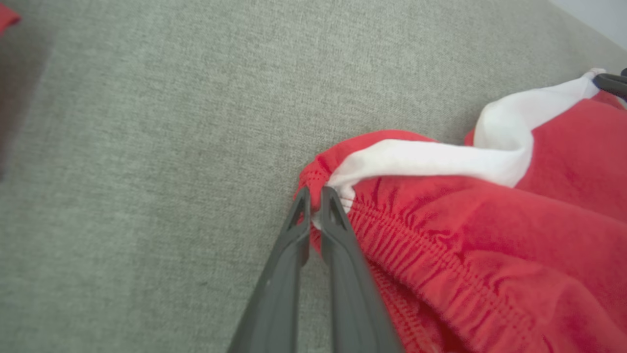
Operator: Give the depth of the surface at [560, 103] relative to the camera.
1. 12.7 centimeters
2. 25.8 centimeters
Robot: 1.
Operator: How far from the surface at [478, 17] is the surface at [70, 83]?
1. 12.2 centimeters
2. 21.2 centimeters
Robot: 2.
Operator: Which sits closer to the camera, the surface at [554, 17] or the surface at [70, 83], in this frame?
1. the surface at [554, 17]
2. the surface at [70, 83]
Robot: 2.
